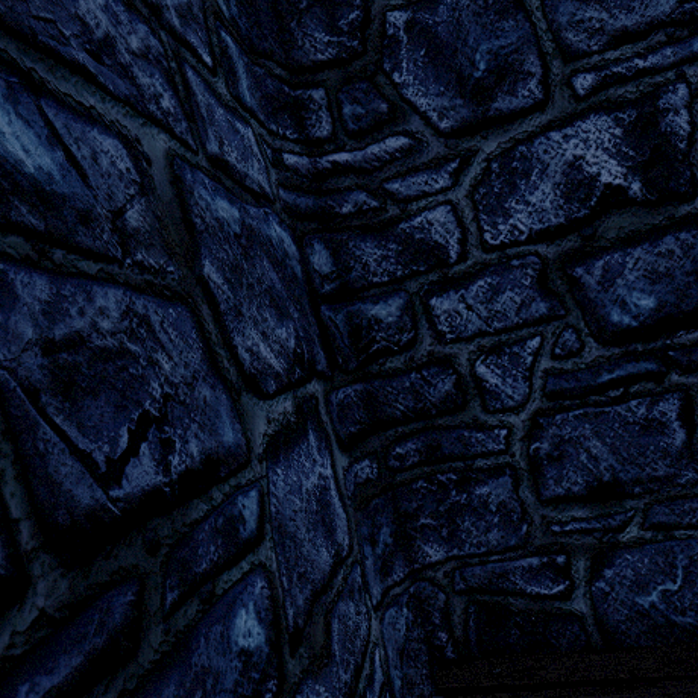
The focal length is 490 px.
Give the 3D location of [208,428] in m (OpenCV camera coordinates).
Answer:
(-0.39, 0.23, 1.35)

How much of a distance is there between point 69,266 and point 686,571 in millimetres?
3192

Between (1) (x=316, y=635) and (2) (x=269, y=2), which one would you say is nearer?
(1) (x=316, y=635)

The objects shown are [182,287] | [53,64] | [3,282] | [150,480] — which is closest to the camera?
[3,282]

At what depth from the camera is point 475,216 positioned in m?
2.78

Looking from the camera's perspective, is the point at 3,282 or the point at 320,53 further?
the point at 320,53

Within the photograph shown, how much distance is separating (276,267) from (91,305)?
1.21 meters

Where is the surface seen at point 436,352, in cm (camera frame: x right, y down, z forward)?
(51, 3, 284)

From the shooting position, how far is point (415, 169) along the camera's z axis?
2852 millimetres

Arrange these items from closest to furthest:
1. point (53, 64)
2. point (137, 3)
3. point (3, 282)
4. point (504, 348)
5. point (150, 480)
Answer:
point (3, 282) < point (150, 480) < point (53, 64) < point (137, 3) < point (504, 348)

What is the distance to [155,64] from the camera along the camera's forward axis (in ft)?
5.35

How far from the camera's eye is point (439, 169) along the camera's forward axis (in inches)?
111

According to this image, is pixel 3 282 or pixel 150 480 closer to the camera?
pixel 3 282

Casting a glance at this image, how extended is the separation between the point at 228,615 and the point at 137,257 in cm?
95

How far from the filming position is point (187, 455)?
1229 millimetres

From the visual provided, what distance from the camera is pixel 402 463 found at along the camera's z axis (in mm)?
2826

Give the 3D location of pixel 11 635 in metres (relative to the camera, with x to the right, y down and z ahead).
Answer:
(-0.51, 0.43, 0.70)

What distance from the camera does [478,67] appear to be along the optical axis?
276cm

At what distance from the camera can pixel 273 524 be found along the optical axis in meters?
1.57

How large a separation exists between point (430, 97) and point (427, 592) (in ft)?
9.34

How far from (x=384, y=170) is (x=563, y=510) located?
221 cm

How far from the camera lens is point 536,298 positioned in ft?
8.88

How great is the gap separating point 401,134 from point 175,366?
7.04ft
